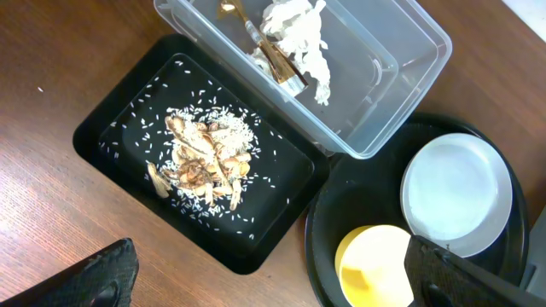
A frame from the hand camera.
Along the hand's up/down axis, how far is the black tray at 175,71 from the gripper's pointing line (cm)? up: 1.0
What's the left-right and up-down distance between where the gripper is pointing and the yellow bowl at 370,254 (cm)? right: 14.1, then down: 23.7
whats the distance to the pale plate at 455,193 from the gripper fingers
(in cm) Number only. 44.2
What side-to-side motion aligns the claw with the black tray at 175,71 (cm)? left: 13.1
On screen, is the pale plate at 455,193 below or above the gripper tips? above
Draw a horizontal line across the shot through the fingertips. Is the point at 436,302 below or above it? below
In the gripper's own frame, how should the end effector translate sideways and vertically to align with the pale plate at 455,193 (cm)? right: 28.5, then down: 17.2
